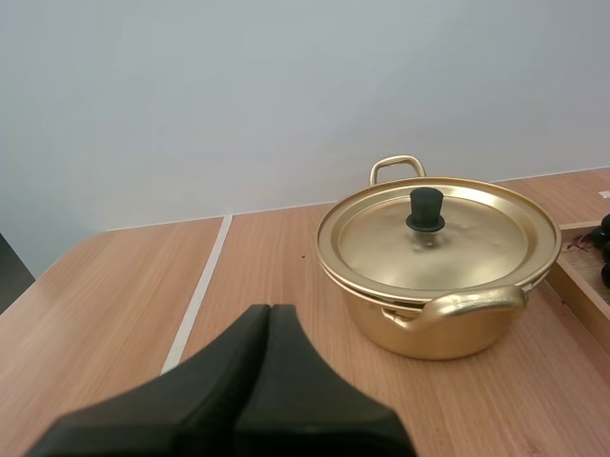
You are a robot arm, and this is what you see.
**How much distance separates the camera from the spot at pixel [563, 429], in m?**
0.210

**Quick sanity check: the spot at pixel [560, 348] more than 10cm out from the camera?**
yes

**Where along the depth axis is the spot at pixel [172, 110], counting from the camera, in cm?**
43.6

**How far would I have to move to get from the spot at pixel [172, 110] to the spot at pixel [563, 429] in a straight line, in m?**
0.459

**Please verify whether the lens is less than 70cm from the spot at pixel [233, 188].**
yes

